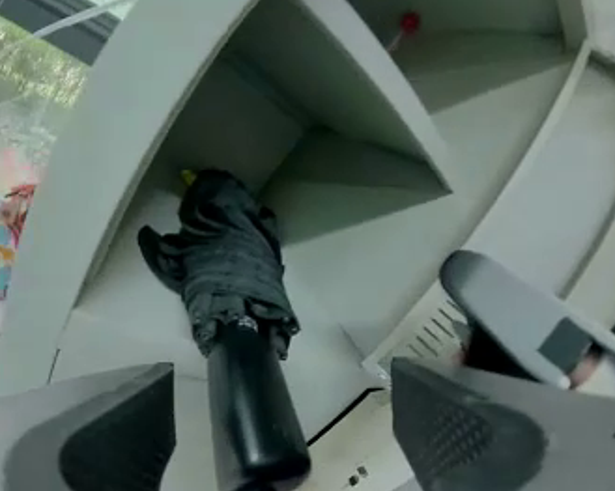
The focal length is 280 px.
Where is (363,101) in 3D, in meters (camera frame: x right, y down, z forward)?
(0.054, -0.136, 0.246)

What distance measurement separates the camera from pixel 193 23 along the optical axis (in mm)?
71

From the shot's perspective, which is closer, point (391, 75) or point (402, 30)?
point (391, 75)

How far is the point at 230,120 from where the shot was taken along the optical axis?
1.507 ft

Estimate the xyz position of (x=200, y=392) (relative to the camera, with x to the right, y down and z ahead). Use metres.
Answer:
(-0.064, 0.092, 0.157)

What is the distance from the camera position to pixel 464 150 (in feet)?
0.937

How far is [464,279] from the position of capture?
13.0 centimetres

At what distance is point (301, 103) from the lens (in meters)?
0.437

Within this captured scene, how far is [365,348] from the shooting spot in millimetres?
289

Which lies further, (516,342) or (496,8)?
(496,8)

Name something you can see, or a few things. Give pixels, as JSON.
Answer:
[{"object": "umbrella", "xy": [234, 258]}]

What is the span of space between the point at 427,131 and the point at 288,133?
0.357m

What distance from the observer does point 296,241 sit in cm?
43.0

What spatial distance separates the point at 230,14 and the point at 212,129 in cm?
42.3

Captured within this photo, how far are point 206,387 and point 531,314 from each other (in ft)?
0.576

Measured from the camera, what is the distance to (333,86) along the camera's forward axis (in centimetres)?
25.8

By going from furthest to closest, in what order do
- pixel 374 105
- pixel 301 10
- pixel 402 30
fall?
pixel 402 30, pixel 374 105, pixel 301 10

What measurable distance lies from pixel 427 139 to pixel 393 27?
12.57 inches
